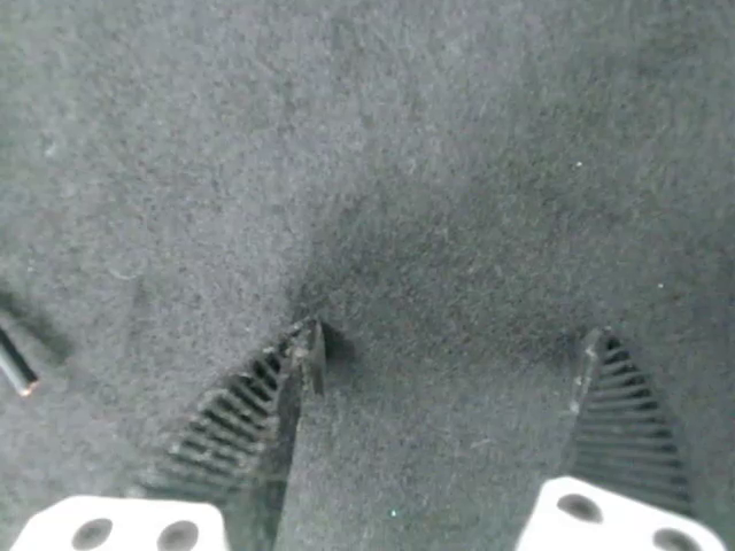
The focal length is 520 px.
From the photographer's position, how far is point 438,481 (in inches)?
4.85

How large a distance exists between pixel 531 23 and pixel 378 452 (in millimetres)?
96

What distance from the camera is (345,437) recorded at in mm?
120

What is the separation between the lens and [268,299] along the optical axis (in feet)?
0.364

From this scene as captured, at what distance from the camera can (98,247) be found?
10.7cm

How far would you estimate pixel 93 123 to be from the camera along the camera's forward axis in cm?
10.1

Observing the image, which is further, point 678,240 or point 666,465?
point 678,240

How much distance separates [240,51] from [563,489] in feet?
0.306

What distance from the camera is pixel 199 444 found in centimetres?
8.1

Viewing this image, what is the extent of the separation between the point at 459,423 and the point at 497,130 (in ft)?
0.213

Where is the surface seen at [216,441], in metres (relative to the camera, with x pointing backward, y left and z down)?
(-0.081, 0.022, 0.027)

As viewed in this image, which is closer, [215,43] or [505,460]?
[215,43]

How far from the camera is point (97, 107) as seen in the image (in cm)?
10.0

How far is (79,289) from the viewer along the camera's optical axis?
0.360 ft

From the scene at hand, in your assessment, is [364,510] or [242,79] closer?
[242,79]

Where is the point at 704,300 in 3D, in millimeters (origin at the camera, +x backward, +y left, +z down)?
(-113, -74, 7)

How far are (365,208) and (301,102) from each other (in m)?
0.024

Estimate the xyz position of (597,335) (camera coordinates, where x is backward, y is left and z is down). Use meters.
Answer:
(-0.109, -0.049, 0.014)

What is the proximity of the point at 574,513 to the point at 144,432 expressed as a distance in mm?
90

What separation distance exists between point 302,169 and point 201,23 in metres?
0.032

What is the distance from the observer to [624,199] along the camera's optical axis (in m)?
0.107
